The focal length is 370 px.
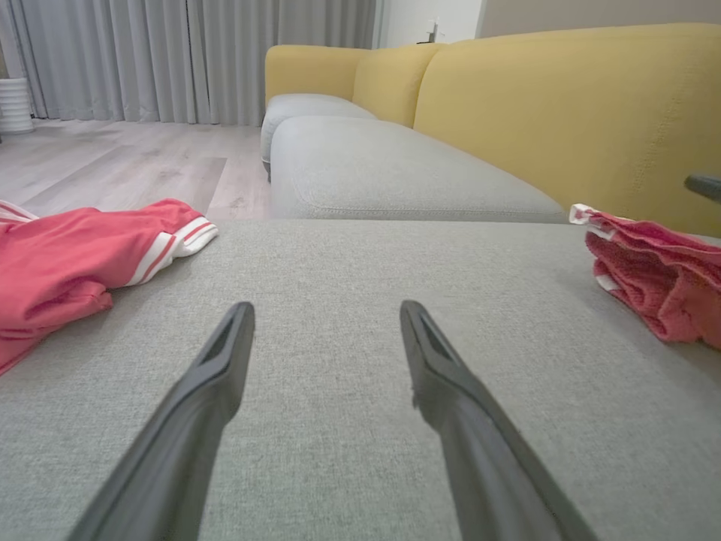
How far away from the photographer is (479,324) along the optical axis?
273 mm

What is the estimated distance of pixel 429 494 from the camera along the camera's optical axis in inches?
6.53

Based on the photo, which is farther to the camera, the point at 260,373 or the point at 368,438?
the point at 260,373

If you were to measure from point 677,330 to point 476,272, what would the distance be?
147 millimetres

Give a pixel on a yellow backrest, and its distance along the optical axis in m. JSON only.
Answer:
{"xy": [597, 112], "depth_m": 0.756}

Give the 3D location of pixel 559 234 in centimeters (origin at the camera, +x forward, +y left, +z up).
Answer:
(47.2, -24.4, 4.5)

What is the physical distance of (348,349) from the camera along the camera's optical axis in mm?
235

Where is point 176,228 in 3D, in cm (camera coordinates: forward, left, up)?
(32.7, 17.1, 4.0)

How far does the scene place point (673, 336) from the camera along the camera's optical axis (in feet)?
0.901

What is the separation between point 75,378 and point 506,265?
0.352 metres

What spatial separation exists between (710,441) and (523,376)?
0.346 feet

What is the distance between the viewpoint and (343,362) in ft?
0.740

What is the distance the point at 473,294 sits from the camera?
307mm

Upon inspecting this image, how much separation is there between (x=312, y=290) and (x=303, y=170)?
544mm

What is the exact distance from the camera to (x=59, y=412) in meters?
0.171

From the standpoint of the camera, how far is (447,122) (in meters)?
1.358

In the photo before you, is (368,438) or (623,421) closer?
(368,438)

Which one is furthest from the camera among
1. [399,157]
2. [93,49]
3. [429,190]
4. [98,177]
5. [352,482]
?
[93,49]
